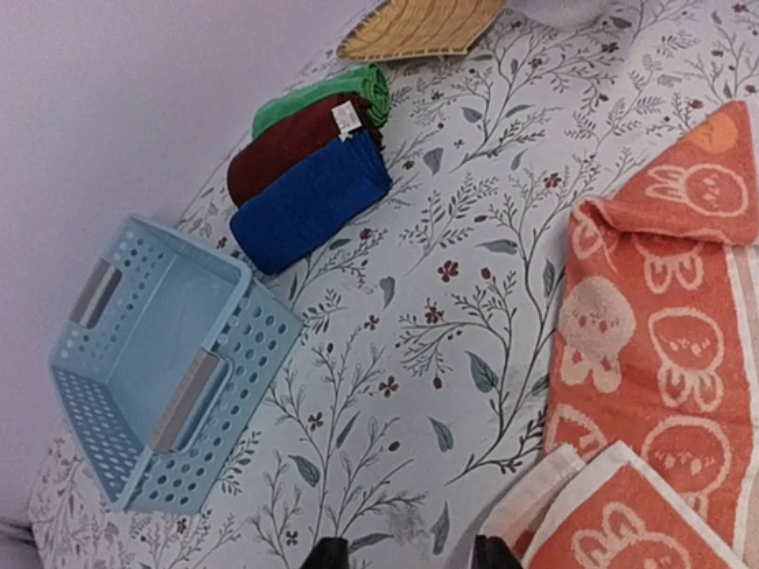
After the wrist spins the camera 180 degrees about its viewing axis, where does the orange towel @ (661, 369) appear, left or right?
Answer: Left
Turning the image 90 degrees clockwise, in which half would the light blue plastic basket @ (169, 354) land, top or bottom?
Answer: Top
